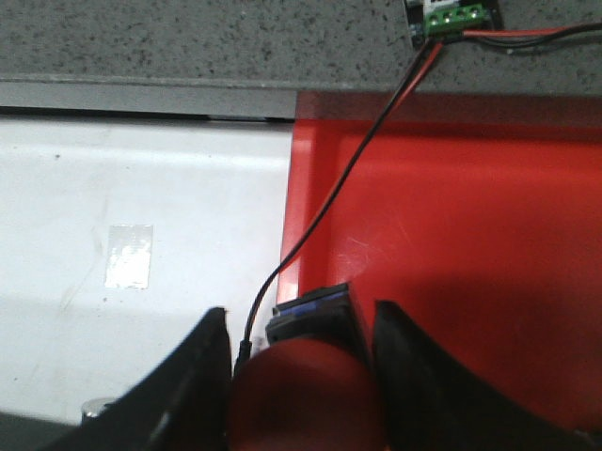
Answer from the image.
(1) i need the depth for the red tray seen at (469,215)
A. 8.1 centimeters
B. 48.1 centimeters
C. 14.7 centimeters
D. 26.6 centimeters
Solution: D
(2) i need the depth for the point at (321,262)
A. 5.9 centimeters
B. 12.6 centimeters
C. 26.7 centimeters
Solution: C
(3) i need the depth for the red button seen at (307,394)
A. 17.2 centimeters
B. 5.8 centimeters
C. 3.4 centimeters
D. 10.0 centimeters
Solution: D
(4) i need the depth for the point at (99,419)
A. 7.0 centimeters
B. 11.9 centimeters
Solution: A
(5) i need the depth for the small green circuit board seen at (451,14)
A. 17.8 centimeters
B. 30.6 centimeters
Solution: A
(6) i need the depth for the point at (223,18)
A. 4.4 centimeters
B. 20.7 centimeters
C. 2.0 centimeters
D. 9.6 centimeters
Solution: B
